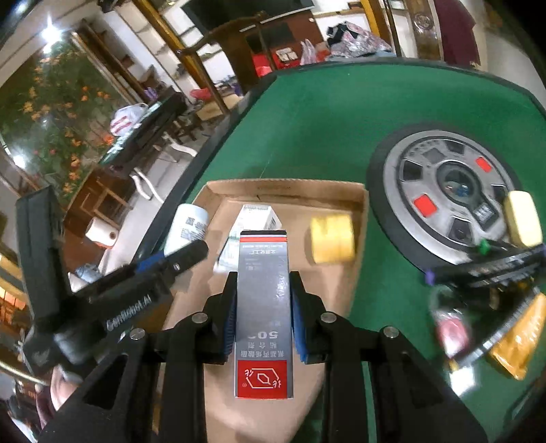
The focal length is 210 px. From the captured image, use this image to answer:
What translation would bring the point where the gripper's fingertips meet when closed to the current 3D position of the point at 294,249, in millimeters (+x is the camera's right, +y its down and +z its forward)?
(29, -13, 70)

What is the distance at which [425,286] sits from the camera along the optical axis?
0.128 metres

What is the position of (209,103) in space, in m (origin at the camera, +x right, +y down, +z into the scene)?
(-0.596, -1.349, 2.013)

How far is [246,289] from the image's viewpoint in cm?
10.3

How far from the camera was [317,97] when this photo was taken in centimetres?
33.9

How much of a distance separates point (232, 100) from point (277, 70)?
1601 mm

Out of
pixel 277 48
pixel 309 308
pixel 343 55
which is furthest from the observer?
pixel 277 48

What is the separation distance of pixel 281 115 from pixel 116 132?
168.8 centimetres

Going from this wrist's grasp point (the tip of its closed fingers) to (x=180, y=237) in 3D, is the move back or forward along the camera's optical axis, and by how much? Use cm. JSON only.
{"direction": "forward", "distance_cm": 5.2}

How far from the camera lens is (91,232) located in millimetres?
1761

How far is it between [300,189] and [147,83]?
10.737 feet

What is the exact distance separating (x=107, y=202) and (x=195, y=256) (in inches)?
100.66

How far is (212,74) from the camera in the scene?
6.805ft

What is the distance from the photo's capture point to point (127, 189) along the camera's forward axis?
217.2 centimetres

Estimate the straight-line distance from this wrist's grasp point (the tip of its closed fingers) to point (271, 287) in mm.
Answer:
27

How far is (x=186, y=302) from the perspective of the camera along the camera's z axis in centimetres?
22.1

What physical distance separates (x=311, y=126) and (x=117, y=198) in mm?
2445

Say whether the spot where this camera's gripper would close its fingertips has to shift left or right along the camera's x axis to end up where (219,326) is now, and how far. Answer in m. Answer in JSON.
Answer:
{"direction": "left", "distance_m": 0.018}

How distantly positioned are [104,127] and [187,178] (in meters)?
2.694

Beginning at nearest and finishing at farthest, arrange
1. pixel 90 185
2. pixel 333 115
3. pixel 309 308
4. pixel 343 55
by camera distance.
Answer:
pixel 309 308 < pixel 333 115 < pixel 343 55 < pixel 90 185

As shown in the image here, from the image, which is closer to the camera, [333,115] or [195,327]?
[195,327]

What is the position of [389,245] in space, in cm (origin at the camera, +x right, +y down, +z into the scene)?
(11.1, 1.7, 16.1)

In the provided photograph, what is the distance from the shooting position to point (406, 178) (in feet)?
0.598

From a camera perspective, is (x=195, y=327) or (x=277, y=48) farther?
(x=277, y=48)

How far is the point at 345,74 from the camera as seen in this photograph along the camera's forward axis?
35.4cm

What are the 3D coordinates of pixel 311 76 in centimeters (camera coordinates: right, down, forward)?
(11.8, -36.2, 41.0)

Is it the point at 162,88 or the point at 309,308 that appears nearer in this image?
the point at 309,308
